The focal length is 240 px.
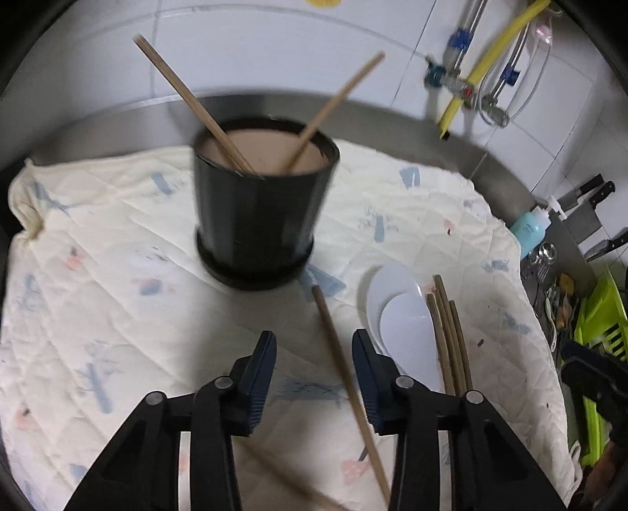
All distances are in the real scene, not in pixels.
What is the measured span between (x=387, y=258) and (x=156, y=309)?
0.769ft

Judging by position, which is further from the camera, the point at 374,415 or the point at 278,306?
the point at 278,306

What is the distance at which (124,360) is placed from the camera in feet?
0.439

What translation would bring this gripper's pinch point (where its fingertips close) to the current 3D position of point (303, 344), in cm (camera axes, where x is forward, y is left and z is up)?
(5.3, 0.8, -2.1)

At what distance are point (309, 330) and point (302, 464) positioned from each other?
4.20 inches

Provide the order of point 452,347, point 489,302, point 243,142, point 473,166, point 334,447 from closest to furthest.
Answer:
point 334,447
point 243,142
point 452,347
point 489,302
point 473,166

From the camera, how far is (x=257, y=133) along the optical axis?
178mm

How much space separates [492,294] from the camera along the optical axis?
0.902ft

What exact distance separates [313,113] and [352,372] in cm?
28.5

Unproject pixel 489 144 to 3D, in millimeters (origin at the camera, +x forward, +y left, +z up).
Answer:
(407, -422, 310)

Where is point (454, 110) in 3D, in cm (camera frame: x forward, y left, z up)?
(30.1, -24.6, 28.5)

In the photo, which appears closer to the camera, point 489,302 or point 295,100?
point 295,100

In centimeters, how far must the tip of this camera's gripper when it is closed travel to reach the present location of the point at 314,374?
5.9

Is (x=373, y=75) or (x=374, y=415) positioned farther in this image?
(x=373, y=75)

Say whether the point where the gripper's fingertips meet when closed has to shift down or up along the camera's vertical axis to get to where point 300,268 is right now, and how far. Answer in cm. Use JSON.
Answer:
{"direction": "up", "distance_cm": 3.8}

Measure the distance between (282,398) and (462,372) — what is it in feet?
0.559

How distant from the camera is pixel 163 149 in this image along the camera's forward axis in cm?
20.9

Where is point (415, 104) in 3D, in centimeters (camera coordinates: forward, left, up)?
(29.8, -16.3, 27.2)

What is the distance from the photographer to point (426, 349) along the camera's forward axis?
20.4 cm

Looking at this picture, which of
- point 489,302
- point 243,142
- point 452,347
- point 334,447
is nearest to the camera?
point 334,447

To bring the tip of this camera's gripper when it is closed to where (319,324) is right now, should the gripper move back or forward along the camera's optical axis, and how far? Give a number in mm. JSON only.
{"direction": "forward", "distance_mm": 67}

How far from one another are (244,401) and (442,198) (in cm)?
42.4

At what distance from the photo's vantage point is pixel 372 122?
0.939 feet

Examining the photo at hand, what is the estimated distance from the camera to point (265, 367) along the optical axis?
0.310 ft

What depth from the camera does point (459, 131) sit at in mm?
366

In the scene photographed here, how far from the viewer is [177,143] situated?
0.702ft

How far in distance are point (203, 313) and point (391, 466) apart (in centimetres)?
19.3
